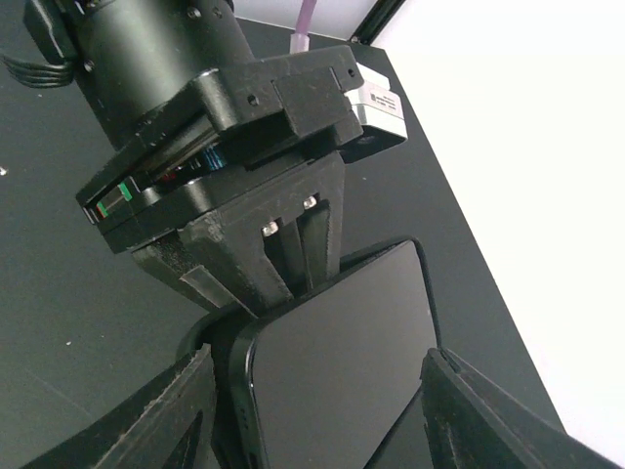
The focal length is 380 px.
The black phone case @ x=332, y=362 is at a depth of 13.1 cm.
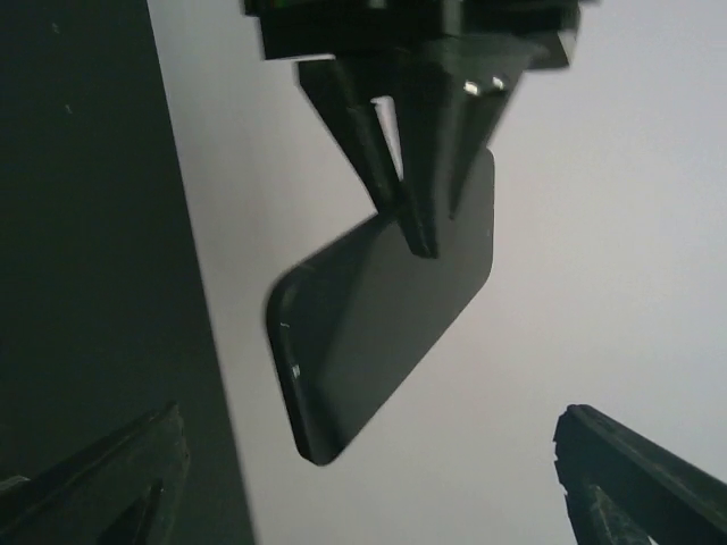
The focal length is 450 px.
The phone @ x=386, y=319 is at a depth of 15.1 cm.
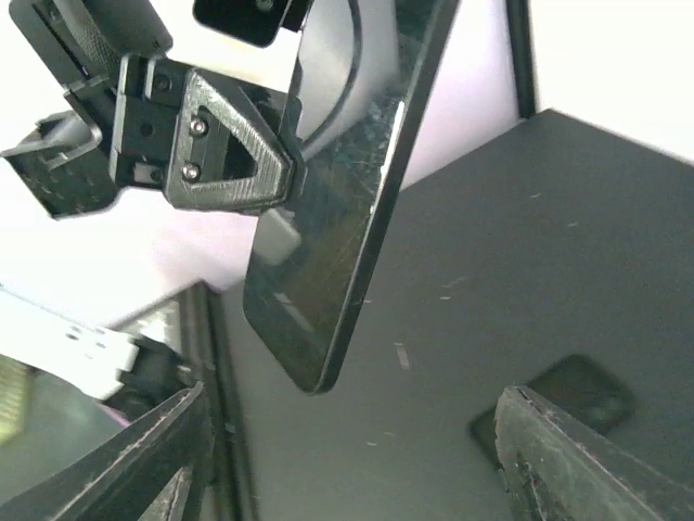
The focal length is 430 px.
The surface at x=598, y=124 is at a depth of 71.2 cm.
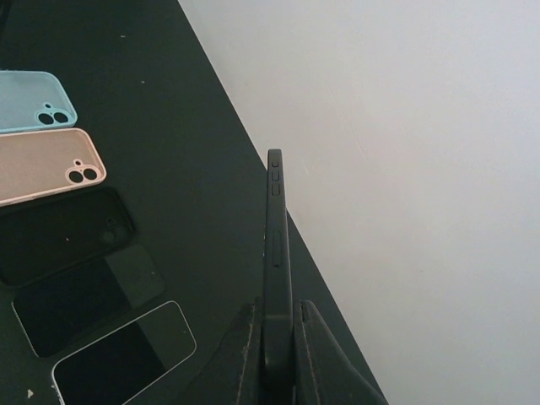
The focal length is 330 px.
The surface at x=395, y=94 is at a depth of 49.0 cm.
